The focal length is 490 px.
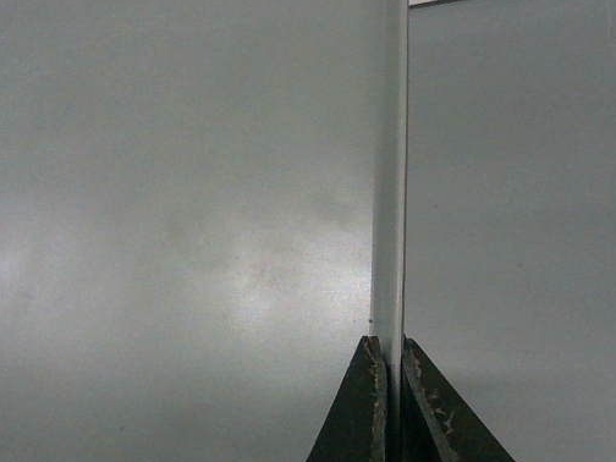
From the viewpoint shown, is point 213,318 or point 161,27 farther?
point 161,27

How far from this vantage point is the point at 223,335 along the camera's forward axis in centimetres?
11.9

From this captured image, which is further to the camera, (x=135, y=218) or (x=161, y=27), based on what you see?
(x=161, y=27)

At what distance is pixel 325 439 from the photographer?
0.226 feet

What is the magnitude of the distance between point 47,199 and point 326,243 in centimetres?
9.5

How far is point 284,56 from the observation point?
14.6 cm

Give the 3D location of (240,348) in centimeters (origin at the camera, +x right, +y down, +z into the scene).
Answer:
(-1.6, 2.8, 11.6)

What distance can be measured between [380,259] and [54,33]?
15.9 cm

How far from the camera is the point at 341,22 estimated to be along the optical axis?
0.143 meters

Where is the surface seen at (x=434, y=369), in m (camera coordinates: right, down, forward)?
(0.022, 0.024, 0.083)

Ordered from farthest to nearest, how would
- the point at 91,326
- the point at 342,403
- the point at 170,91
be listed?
the point at 170,91, the point at 91,326, the point at 342,403

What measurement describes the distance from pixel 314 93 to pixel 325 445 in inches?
3.84

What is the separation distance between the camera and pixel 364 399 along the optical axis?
0.076 metres

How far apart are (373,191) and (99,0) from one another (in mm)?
139

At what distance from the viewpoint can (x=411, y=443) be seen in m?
0.080

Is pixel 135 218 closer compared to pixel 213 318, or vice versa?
pixel 213 318

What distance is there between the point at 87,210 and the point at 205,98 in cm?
4.9

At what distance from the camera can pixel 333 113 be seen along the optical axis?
13.2 cm

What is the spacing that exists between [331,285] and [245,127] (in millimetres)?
55

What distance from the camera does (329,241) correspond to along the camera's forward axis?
11.8cm

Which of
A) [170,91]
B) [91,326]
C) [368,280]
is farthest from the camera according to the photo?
[170,91]

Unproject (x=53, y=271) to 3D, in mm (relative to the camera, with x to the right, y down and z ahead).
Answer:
(-73, 12, 145)

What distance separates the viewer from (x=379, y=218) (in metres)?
0.115
